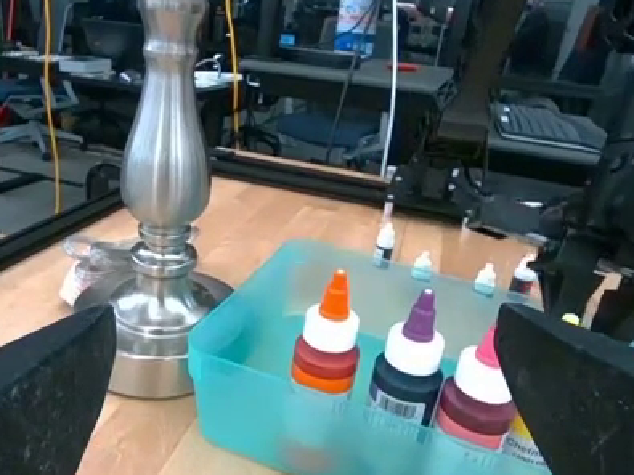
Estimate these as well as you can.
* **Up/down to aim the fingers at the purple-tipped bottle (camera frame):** down
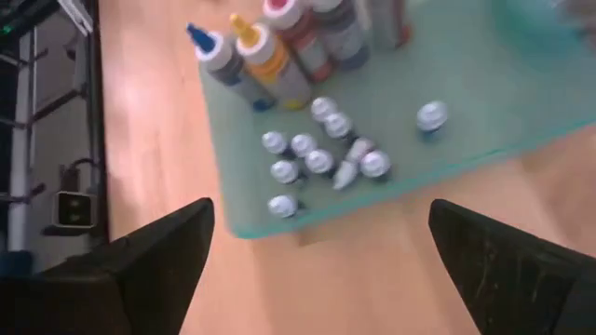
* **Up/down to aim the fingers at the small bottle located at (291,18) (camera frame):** up
